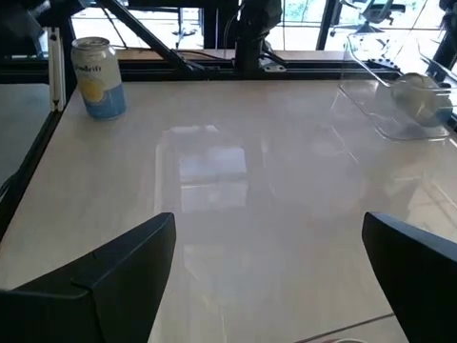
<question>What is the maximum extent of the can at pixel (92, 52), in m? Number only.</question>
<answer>0.132</answer>
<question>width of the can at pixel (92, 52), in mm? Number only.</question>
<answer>69</answer>
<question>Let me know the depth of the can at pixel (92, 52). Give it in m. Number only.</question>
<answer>0.463</answer>
